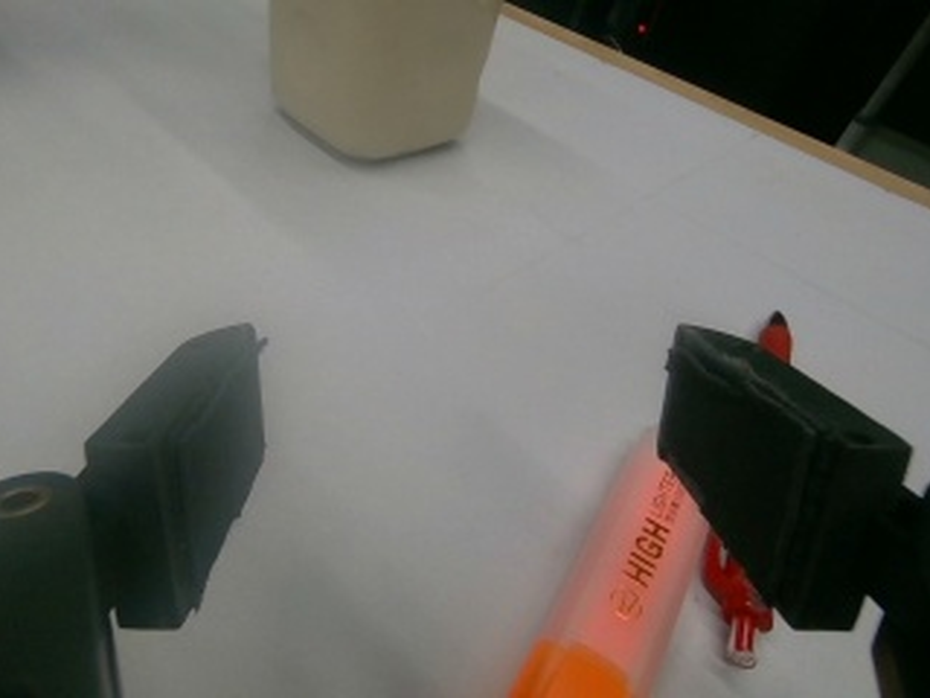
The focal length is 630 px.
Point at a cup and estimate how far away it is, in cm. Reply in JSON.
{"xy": [379, 68], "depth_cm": 25.3}
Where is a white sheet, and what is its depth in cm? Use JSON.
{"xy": [466, 437], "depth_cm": 18.3}
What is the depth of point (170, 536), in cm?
6.8
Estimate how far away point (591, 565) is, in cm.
14.7
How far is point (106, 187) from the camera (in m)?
0.244
